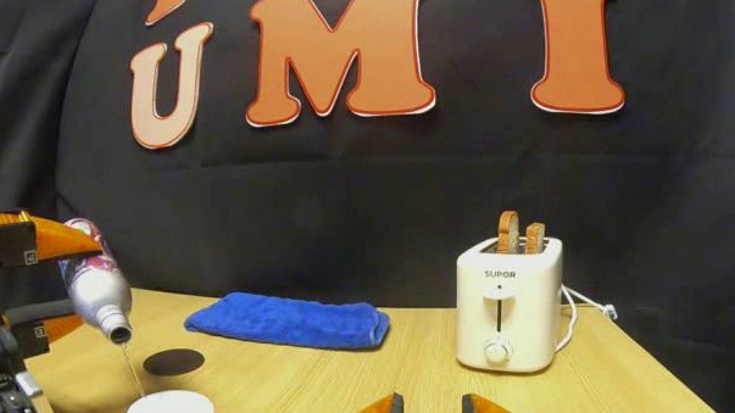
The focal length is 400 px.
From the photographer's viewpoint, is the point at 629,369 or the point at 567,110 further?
the point at 567,110

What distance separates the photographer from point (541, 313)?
44.8 cm

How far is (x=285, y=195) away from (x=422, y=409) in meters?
0.576

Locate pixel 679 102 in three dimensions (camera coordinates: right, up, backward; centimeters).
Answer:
(55.6, 23.0, -52.3)

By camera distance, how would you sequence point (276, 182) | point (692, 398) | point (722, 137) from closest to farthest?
point (692, 398)
point (722, 137)
point (276, 182)

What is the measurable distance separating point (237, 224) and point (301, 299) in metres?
0.245

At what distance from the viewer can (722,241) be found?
1.669 feet

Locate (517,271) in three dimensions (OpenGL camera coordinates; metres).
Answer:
(0.186, -0.091, -0.454)

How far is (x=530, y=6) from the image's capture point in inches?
23.83

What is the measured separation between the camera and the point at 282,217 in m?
0.841

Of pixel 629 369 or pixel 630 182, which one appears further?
pixel 630 182

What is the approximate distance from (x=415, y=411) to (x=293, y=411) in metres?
0.149

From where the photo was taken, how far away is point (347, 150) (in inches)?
30.47

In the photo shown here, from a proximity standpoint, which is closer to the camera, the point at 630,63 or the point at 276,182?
the point at 630,63

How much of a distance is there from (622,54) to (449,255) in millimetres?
559

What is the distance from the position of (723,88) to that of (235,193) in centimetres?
106.0

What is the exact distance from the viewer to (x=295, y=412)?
1.341 ft

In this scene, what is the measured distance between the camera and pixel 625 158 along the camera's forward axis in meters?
0.586

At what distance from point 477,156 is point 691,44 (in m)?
0.515

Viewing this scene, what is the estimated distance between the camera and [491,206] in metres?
0.697

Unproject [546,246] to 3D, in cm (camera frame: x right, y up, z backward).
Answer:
(27.1, -6.8, -54.7)

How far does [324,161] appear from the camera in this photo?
2.604 feet

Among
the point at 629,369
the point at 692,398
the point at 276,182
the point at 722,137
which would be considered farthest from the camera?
the point at 276,182
